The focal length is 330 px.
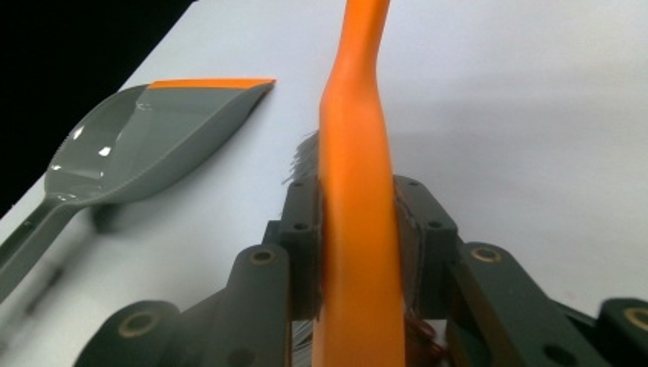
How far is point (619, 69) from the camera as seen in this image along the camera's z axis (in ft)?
0.464

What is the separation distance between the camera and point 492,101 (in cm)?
16.0

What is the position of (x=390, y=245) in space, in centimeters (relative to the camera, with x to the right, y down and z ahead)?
(1.7, 1.6, 8.3)

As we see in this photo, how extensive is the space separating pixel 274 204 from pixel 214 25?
288 millimetres

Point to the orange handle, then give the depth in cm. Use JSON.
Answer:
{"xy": [359, 190], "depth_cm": 8.7}

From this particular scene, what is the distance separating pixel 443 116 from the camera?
16.8 cm

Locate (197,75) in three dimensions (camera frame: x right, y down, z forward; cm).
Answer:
(-12.3, -10.5, 32.4)

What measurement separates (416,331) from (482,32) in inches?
6.73

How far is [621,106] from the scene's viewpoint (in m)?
0.133

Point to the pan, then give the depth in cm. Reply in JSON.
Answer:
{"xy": [145, 144], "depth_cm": 28.7}

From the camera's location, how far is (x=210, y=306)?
0.065 m

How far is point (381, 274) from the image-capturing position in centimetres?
7.9

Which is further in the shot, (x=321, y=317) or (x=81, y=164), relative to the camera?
(x=81, y=164)

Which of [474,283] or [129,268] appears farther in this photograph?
[129,268]

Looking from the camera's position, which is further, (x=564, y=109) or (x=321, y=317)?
(x=564, y=109)

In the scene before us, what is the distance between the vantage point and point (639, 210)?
0.366ft

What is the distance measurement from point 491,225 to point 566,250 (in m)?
0.025

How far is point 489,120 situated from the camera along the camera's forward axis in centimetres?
15.6

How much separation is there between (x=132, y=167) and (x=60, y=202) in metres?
0.061
